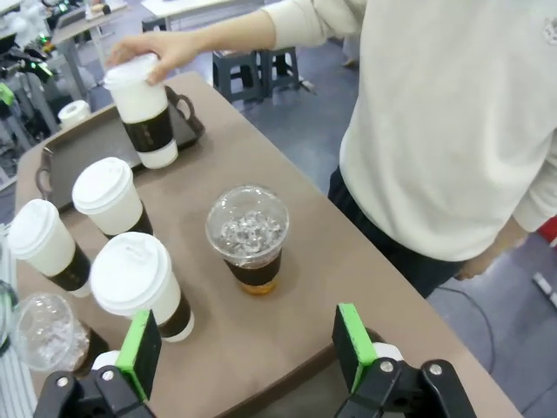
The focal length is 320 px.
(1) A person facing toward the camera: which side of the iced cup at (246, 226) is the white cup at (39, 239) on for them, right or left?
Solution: right
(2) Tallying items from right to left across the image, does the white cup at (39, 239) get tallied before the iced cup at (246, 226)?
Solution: no
